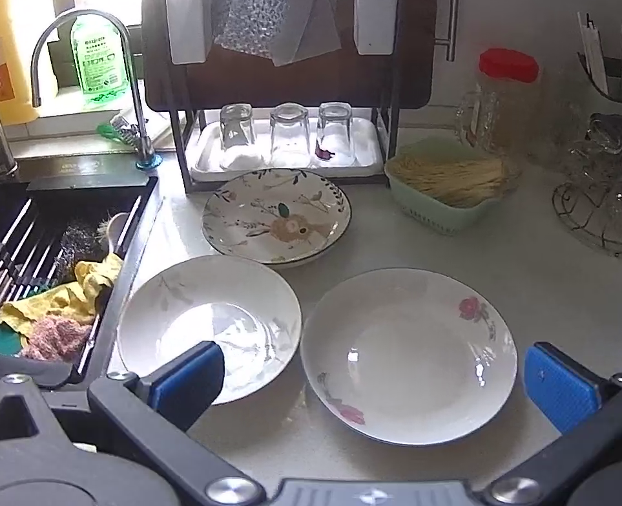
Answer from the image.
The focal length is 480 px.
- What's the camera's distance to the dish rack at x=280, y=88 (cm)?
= 65.9
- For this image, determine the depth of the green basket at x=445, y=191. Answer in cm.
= 57.6
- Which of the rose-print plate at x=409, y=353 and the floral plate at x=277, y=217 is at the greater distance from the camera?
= floral plate
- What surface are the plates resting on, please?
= A white kitchen countertop.
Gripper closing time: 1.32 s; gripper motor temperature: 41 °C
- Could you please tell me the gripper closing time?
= The gripper closing time is 1.32 s.
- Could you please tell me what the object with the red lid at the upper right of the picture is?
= It is a clear jar with a red lid.
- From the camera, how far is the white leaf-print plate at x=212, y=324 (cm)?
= 50.6
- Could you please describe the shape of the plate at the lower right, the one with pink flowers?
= The plate is round.
